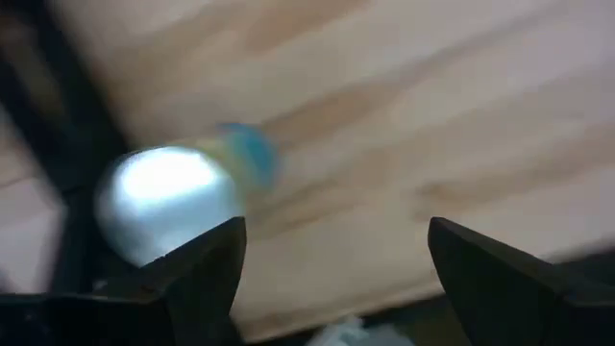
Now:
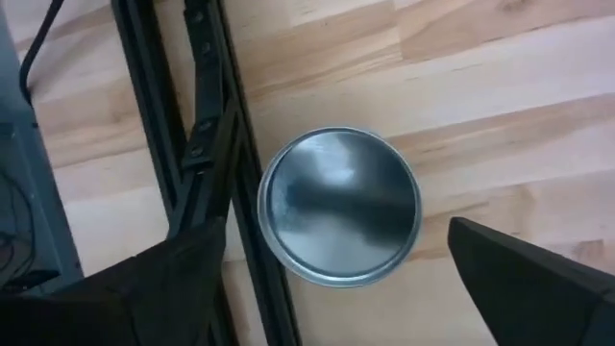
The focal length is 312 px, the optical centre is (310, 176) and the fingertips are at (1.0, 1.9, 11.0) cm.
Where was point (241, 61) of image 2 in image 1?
[95, 79]
